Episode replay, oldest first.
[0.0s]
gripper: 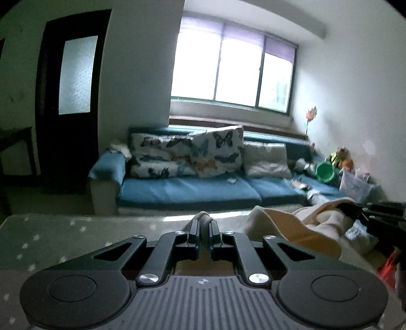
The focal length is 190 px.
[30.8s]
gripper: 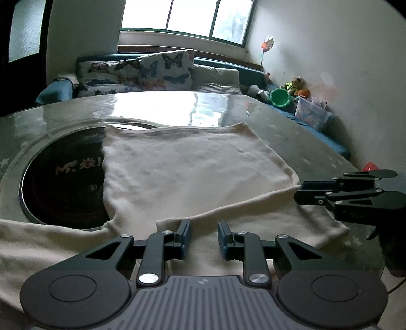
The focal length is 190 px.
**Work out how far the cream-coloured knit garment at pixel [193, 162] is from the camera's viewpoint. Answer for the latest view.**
27 cm

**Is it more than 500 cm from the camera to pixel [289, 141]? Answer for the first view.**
no

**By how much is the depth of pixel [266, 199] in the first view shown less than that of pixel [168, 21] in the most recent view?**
41 cm

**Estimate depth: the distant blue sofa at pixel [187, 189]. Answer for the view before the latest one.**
147 cm

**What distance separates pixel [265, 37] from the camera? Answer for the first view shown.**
232 cm

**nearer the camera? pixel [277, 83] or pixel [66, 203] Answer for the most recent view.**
pixel [66, 203]

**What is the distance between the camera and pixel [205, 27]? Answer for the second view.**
222 cm

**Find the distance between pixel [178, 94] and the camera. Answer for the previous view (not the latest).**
247 cm

